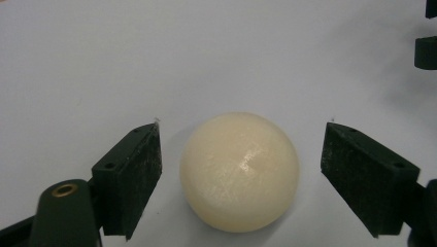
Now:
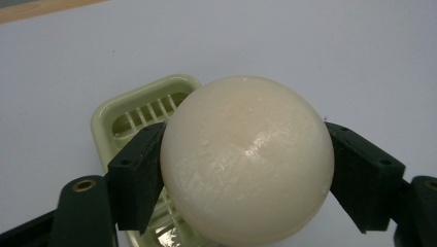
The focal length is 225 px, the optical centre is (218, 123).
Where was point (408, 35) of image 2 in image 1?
[205, 38]
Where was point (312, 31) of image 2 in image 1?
[88, 54]
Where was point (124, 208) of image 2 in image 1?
on the gripper
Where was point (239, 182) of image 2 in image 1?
moved
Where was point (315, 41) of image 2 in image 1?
[88, 67]
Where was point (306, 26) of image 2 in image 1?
[83, 49]
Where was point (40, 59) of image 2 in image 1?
out of view
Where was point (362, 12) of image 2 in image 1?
[159, 21]
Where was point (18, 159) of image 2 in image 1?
out of view
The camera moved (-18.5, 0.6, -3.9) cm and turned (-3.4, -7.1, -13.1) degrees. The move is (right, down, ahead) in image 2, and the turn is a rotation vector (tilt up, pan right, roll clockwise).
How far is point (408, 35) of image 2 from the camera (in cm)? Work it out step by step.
Match in image 1: (205, 38)
Lens distortion: small
Without the rotation = (205, 38) rotated by (3.4, 7.1, 13.1) degrees = (255, 24)
Parallax in x = 255 - 408 = -153 px
Pixels from centre = 255 - 218 = 37 px
Depth = (focal length · move right - pixels from centre · move ahead) / parallax = (225 · (-18.5) - 37 · (-3.9)) / (-153) = (-4162.5 - (-144.3)) / (-153) = -4018.2 / (-153) = 26.3 cm
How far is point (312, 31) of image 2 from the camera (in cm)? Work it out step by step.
Match in image 1: (88, 54)
Lens distortion: small
Without the rotation = (88, 54) rotated by (3.4, 7.1, 13.1) degrees = (140, 20)
Parallax in x = 140 - 312 = -172 px
Pixels from centre = 140 - 218 = -78 px
Depth = (focal length · move right - pixels from centre · move ahead) / parallax = (225 · (-18.5) - (-78) · (-3.9)) / (-172) = (-4162.5 - 304.2) / (-172) = -4466.7 / (-172) = 26.0 cm
